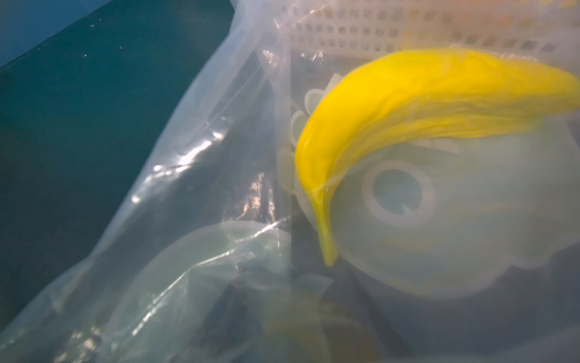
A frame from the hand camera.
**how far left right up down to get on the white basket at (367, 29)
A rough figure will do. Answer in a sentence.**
Move the gripper 0.05m right and 0.11m up.

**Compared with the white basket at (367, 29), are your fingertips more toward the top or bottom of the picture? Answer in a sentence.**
The fingertips are nearer the bottom of the picture than the white basket at (367, 29).

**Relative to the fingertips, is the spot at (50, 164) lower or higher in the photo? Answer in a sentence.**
The spot at (50, 164) is higher in the photo.

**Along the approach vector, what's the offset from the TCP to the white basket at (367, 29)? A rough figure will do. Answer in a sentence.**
It's 0.11m.

